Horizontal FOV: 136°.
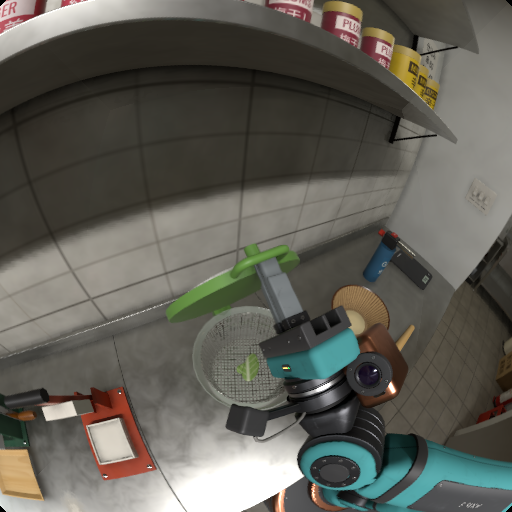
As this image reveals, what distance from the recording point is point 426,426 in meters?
0.877

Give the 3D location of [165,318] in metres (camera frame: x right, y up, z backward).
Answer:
(-0.256, -0.177, -0.557)

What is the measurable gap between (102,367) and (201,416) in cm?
29.0

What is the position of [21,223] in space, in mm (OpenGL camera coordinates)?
(-406, 56, -209)

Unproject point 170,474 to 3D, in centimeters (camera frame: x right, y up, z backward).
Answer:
(-18.3, -46.8, -26.3)

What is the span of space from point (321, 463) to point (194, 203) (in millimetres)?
446

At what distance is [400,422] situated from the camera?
0.947 m

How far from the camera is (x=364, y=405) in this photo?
0.454ft

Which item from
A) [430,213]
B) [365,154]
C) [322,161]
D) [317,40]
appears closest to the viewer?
[317,40]

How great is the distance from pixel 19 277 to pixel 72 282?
0.133 m

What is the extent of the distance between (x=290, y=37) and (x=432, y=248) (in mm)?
1237

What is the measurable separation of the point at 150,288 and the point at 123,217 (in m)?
0.212

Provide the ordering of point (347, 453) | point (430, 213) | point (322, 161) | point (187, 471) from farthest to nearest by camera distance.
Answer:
point (430, 213), point (322, 161), point (187, 471), point (347, 453)

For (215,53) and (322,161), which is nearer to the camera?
(215,53)

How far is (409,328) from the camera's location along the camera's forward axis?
1.873 ft

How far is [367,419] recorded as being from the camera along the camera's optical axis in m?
0.149

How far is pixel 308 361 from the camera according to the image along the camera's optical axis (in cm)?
14.7

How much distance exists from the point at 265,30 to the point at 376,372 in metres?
0.252

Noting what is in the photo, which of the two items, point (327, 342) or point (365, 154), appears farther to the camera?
point (365, 154)

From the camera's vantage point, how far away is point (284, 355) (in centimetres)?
18.7

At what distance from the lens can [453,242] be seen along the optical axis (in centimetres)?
77.2

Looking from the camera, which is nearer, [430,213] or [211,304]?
[211,304]

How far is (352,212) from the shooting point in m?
0.787
